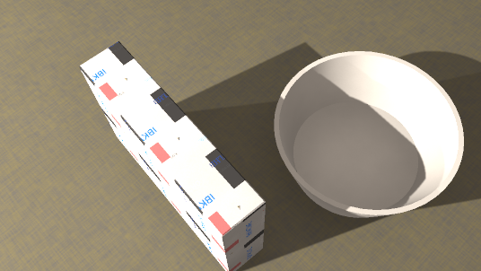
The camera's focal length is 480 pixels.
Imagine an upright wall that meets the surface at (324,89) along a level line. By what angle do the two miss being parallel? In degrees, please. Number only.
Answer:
17
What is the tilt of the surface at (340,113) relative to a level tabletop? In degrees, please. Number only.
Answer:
0
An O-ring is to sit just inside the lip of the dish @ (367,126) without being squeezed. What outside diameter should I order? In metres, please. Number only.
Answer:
0.130
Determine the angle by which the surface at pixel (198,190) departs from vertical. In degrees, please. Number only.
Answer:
90
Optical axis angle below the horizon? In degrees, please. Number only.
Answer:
62
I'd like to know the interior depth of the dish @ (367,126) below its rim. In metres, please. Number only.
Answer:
0.048
